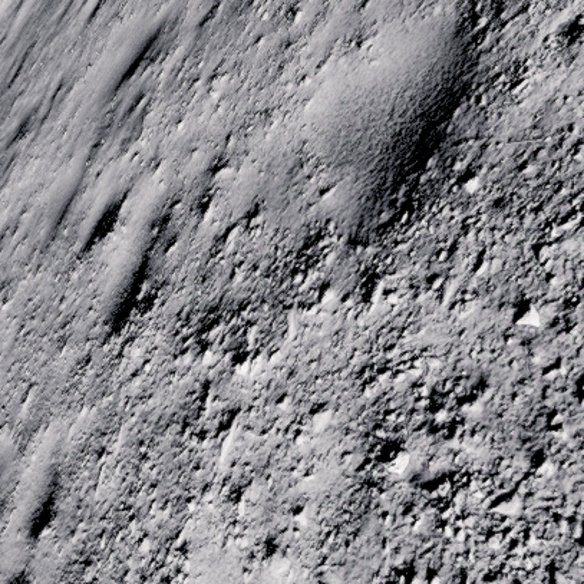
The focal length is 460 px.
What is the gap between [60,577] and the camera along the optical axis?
9.49ft

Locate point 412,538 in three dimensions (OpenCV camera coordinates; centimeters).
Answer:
(37, 73, 146)

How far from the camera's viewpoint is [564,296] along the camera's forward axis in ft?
4.12

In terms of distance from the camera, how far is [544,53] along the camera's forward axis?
1.43m

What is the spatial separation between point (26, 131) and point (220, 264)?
252 inches

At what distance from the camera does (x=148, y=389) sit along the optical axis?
2.76 meters

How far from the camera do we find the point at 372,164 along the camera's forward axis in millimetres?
1913

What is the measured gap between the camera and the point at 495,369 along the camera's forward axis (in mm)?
1365

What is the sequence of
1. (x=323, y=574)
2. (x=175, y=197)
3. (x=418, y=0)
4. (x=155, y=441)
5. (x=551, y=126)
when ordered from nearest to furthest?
(x=551, y=126) → (x=323, y=574) → (x=418, y=0) → (x=155, y=441) → (x=175, y=197)

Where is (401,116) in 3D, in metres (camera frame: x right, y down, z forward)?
(0.47, -0.76, 1.85)

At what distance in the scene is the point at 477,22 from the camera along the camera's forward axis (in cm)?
167

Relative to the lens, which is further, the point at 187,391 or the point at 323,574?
the point at 187,391

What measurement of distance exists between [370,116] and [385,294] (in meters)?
0.85

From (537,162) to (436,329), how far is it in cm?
64

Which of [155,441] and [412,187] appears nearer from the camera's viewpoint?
[412,187]

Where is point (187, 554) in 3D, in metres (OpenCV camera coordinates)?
(-0.42, 1.09, 2.19)

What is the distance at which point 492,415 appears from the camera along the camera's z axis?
1.35m

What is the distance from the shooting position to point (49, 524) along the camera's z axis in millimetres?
3165

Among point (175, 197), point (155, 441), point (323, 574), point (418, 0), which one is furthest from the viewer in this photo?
point (175, 197)

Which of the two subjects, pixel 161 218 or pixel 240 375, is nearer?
pixel 240 375

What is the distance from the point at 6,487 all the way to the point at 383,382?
132 inches

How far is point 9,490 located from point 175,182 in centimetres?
248

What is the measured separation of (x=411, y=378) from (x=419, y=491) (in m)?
0.33
